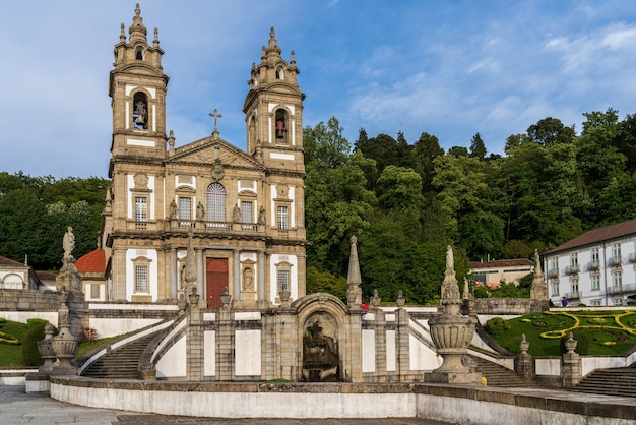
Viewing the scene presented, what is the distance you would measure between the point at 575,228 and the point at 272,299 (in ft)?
125

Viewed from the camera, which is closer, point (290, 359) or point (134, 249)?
point (290, 359)

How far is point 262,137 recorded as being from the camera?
5466cm

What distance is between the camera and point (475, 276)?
243ft

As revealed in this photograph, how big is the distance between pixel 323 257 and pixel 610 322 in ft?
93.8

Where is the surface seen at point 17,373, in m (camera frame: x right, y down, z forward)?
(-11.20, 6.01, 28.95)

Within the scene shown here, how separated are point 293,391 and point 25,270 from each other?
5616cm

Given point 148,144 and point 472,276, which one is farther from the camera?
point 472,276

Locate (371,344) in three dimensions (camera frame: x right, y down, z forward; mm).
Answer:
(2668, 6581, 38812)

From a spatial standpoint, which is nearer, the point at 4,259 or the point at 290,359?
the point at 290,359

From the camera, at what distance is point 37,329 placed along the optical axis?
31.8 meters

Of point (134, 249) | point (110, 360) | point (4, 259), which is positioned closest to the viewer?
point (110, 360)

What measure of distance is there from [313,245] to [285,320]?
33358 mm

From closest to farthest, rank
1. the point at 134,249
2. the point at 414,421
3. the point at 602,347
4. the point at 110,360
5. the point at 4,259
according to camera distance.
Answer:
1. the point at 414,421
2. the point at 110,360
3. the point at 602,347
4. the point at 134,249
5. the point at 4,259

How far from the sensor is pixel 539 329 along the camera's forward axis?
1751 inches

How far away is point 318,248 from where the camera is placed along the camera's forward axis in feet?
222

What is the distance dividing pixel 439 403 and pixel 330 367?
23437 mm

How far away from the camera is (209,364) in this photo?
1439 inches

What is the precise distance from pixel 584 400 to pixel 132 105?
45.4 metres

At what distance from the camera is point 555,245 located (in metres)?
77.9

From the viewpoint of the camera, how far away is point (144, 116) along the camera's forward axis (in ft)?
171

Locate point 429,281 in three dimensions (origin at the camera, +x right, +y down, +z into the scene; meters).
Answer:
(8.81, 5.43, 61.47)

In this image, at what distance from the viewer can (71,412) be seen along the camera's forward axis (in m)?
15.9
